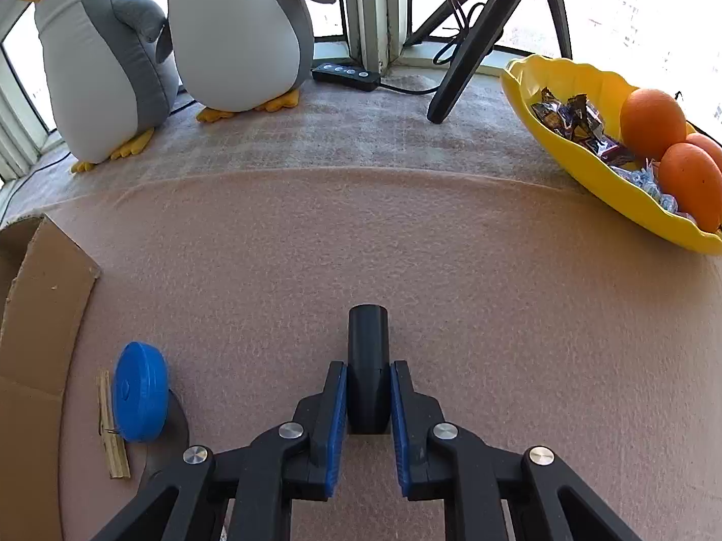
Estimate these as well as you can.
Query: Which side edge, left or right, would the blue round disc at (141, 373) leave the frame through if it took the longest horizontal path out?
Result: right
Query: If the photo were rotated 180 degrees, would the blue round disc at (141, 373) be to the left or right of the black cylinder at (367, 373)?
Result: right
